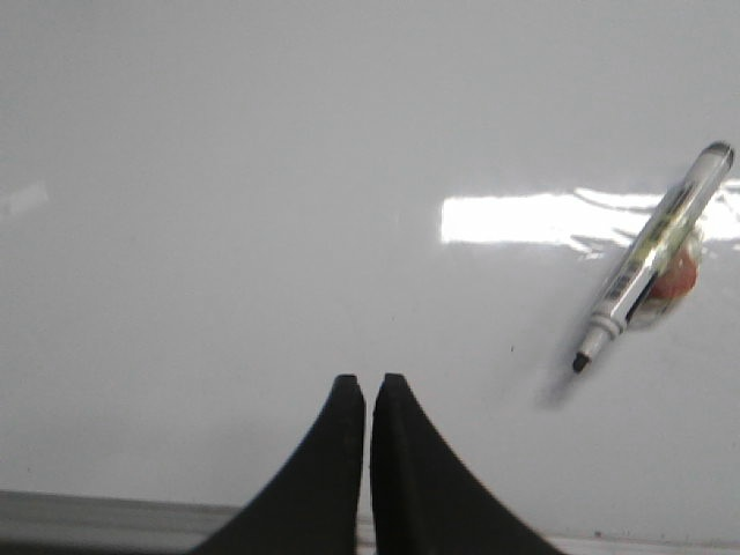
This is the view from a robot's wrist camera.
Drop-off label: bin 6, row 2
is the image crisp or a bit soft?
a bit soft

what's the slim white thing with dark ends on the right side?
a marker

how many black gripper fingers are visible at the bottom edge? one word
two

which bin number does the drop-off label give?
bin 6

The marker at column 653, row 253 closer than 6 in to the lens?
no

